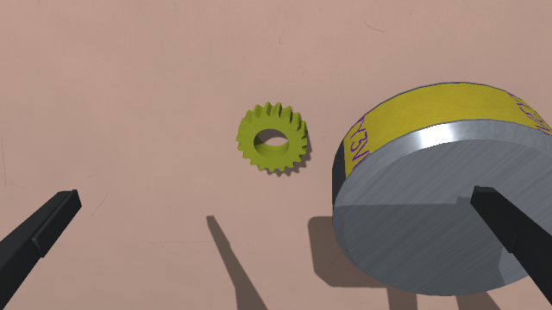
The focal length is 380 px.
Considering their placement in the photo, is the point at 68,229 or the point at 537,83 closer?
the point at 537,83

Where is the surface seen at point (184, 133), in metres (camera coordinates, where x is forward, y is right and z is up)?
(0.166, -0.040, 0.009)

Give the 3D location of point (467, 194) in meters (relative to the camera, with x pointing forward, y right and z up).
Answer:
(0.125, 0.063, -0.013)

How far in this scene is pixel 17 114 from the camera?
0.170 m

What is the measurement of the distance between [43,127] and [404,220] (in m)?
0.159

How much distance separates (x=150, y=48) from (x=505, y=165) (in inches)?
5.06

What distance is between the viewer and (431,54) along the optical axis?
13.5 centimetres

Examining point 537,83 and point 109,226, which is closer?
point 537,83

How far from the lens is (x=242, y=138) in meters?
0.153

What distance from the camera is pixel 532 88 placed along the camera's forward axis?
5.42 inches

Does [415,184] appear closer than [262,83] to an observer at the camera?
Yes

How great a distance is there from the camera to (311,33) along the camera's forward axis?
135 millimetres

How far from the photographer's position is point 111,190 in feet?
0.627

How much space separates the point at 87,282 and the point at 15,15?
0.166 meters

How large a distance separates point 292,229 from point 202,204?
47 millimetres

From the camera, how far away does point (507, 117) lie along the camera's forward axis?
0.379ft

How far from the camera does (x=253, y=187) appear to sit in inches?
7.08
